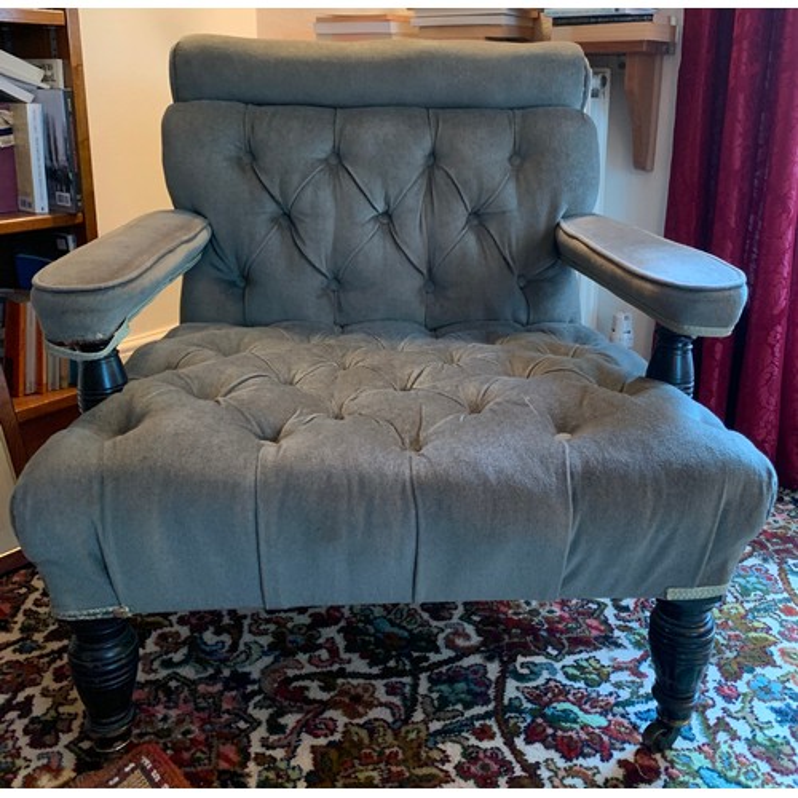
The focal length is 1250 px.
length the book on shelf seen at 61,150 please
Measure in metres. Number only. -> 0.20
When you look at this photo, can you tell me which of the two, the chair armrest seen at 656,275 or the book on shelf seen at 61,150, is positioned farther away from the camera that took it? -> book on shelf
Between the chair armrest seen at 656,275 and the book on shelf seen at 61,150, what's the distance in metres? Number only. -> 1.07
